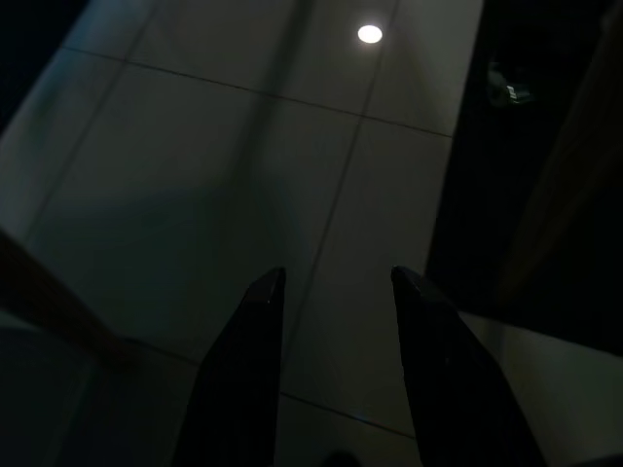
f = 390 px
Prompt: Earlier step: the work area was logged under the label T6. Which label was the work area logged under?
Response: The work area was logged under the label T6.

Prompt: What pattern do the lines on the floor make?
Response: A grid of straight lines

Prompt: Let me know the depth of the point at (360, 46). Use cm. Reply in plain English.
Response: Roughly 88.8 cm from the viewpoint.

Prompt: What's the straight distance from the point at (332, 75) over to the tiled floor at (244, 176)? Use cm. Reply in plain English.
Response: It's about 30.4 cm.

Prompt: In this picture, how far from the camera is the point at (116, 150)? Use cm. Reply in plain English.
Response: The camera is 84.6 cm from the point at (116, 150).

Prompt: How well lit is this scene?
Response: The scene is very dim, with most of it in shadow.

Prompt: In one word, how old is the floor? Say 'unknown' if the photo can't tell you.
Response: Unknown

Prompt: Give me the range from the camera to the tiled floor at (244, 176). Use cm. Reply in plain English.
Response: 81.0 cm from the camera.

